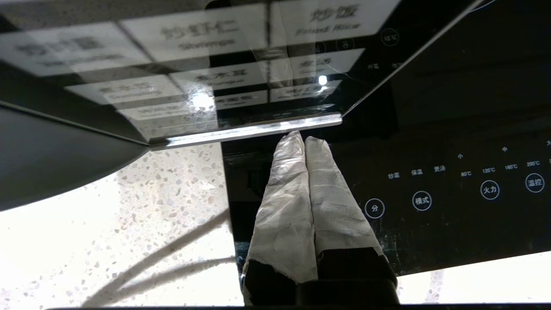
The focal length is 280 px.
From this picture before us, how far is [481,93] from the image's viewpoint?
0.19 m

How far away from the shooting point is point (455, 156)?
0.19 meters

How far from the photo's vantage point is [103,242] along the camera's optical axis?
0.574 feet

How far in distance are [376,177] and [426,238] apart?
5.2 centimetres

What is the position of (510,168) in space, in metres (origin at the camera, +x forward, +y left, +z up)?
(0.188, -0.160, -0.006)

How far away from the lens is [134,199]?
0.18 m

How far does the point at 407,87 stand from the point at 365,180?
0.07 meters

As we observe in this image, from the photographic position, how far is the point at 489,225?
185 mm

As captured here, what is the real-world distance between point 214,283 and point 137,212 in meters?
0.07

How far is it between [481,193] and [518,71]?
0.299 ft

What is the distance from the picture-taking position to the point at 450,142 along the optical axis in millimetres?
187

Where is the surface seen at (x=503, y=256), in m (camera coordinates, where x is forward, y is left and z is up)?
(0.184, -0.151, -0.064)

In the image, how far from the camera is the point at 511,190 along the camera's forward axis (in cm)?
18.7

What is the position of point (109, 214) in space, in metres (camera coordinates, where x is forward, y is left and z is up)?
(0.176, 0.105, -0.035)

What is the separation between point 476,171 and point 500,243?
5.0cm

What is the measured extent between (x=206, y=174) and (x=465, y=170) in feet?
0.56

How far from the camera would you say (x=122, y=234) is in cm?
17.6

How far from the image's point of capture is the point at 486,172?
0.19 metres
